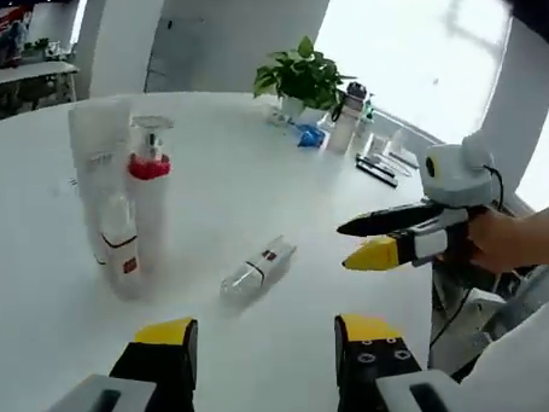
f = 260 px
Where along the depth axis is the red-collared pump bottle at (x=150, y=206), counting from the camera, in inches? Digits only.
8.8

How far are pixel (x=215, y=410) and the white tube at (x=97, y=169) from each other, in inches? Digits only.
8.6

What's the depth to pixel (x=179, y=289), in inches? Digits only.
10.0

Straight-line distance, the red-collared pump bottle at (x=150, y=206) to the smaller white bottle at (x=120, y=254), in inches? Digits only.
2.2

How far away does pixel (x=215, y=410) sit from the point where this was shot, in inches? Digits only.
6.2

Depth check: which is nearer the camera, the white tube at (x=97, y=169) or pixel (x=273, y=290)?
white tube at (x=97, y=169)

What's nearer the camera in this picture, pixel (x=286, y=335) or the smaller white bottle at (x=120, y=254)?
smaller white bottle at (x=120, y=254)

